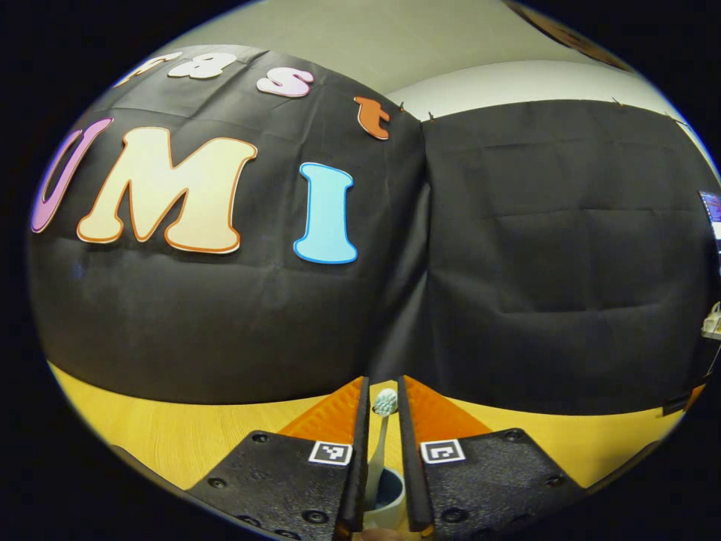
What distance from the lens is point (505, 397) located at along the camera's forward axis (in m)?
0.584

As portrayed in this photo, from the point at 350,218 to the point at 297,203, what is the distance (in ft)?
0.521

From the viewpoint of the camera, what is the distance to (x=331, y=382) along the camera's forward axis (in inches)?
20.16

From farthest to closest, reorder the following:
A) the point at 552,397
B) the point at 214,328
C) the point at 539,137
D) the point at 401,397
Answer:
the point at 539,137 → the point at 552,397 → the point at 214,328 → the point at 401,397

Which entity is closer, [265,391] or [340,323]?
[265,391]

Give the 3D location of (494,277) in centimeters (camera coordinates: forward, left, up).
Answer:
(67.7, -42.3, -2.4)

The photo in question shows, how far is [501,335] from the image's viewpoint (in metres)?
0.632

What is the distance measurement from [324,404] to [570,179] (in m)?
0.931

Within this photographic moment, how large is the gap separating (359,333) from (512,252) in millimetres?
543

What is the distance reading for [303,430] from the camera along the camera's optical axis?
2.97 inches

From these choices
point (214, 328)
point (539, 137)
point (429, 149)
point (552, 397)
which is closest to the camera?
point (214, 328)

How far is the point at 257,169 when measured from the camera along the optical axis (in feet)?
1.527

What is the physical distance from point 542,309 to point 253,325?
75.8cm

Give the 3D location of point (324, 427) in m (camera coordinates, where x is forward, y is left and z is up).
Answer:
(0.078, 0.016, -0.073)

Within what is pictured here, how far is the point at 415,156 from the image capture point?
2.810 feet

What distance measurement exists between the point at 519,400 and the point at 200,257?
96.9 centimetres

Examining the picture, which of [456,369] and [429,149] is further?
[429,149]

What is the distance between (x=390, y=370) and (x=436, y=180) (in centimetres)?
79.4

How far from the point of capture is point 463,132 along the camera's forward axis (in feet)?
2.582

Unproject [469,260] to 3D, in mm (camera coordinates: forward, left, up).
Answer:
(739, -358, 40)

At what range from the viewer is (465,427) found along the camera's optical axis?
2.79 inches

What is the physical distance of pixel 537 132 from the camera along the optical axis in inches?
22.74

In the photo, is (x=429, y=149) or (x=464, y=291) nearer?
(x=464, y=291)
